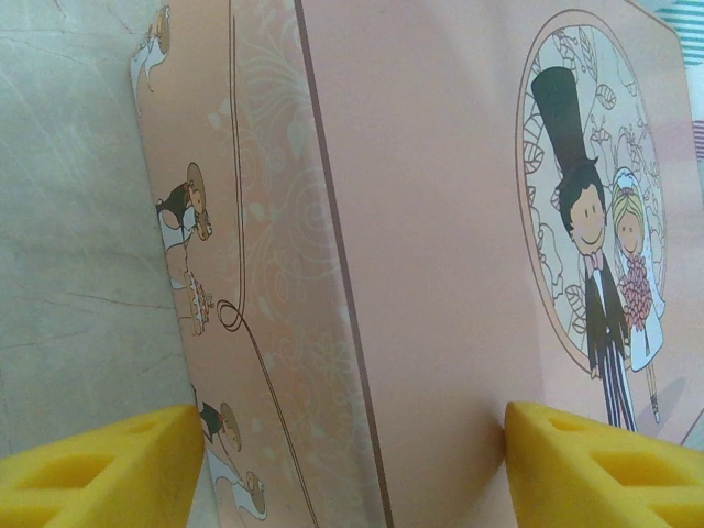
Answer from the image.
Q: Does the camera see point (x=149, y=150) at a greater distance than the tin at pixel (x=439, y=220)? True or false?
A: True
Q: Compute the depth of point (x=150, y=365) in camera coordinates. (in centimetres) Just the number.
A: 12.7
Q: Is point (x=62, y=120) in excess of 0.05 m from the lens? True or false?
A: True
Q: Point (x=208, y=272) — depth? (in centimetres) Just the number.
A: 10.6
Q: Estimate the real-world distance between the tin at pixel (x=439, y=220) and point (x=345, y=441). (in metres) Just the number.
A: 0.044
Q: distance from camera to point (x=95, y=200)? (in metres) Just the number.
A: 0.121
